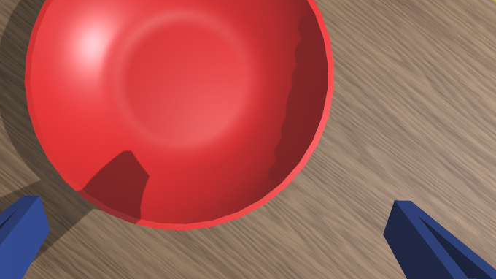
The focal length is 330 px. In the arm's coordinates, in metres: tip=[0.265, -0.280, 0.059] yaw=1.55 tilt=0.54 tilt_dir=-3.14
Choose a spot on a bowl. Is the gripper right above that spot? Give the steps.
Bowl: pixel (179, 85)
Going straight down, the gripper lands at: (219, 180)
Offset right in the image ≈ -0.025 m
Offset up in the image ≈ 0.054 m
Image right, in the arm's axes = (cos(yaw), sin(yaw)) = (cos(1.55), sin(1.55)) = (0.021, 1.000)
Image up, in the arm's axes = (-sin(yaw), cos(yaw)) = (-1.000, 0.021)
Move = offset right · image right + offset up · image up = -0.025 · (0.021, 1.000) + 0.054 · (-1.000, 0.021) = (-0.055, -0.024) m
Goal = tip + move = (0.265, -0.280) + (-0.055, -0.024) = (0.210, -0.304) m
Length of the move = √((-0.055)² + (-0.024)²) = 0.060 m
Lined up (within 0.02 m)? 0.060 ≥ 0.02, so no
